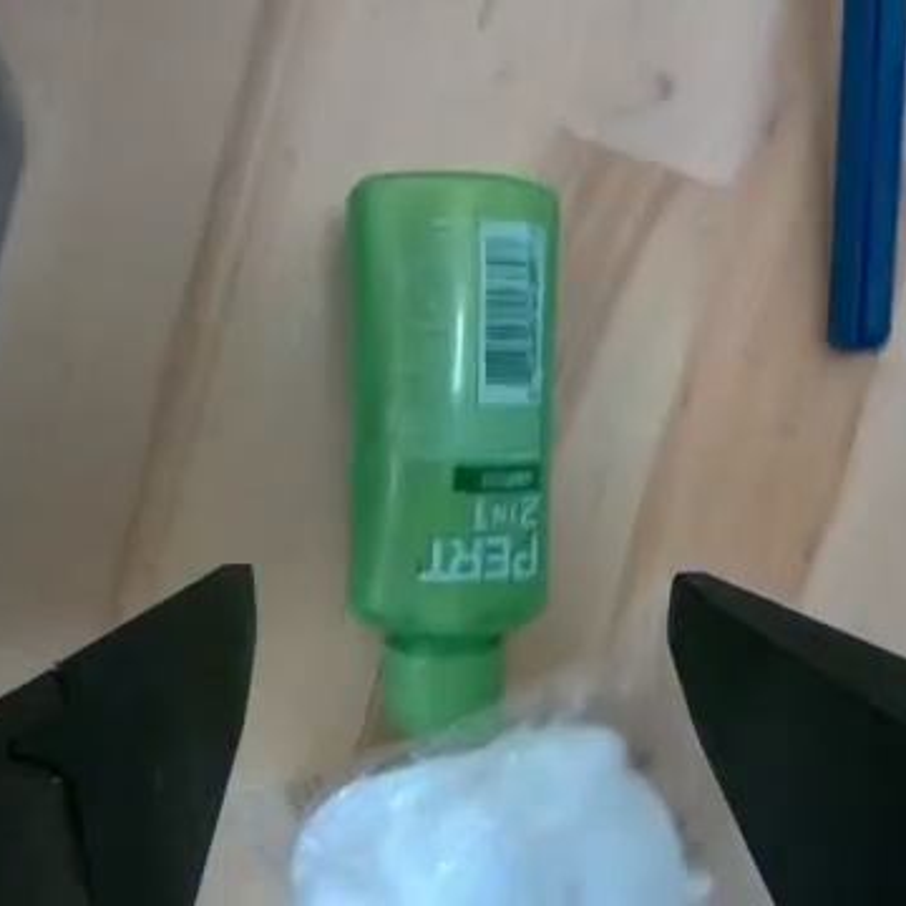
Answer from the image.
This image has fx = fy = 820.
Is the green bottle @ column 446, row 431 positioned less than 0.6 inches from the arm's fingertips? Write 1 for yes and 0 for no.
0
